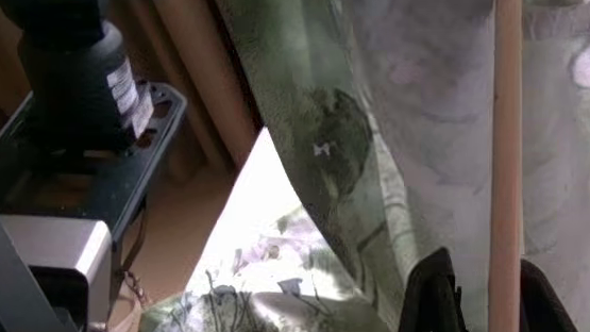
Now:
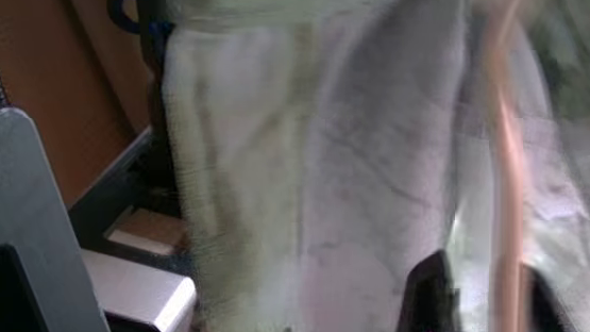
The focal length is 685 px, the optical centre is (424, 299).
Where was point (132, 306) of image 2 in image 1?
[49, 256]
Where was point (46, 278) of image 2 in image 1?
out of view
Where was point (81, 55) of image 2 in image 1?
out of view
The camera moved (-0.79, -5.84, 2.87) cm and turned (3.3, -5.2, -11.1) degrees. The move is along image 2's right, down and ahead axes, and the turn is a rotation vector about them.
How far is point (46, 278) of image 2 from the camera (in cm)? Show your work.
Same point in image 1: out of view, so can't triangulate
Depth ~ 35.2 cm
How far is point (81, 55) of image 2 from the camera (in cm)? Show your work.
Same point in image 1: out of view, so can't triangulate
Depth ~ 174.3 cm
